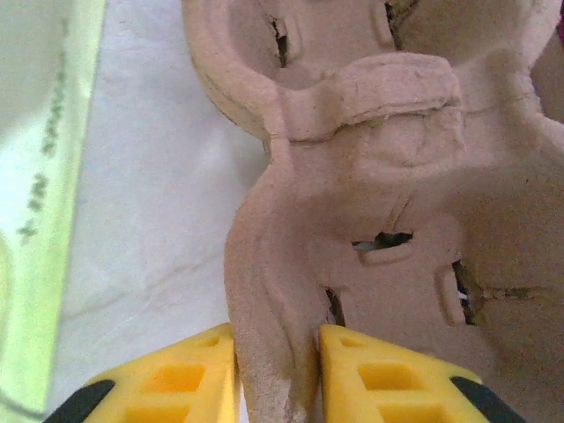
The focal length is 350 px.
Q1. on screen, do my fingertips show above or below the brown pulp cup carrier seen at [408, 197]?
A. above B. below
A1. B

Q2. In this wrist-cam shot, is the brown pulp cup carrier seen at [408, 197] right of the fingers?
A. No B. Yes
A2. B

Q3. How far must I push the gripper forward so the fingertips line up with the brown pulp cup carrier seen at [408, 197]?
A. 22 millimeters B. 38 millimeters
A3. A

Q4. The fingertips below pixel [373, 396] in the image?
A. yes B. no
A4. B

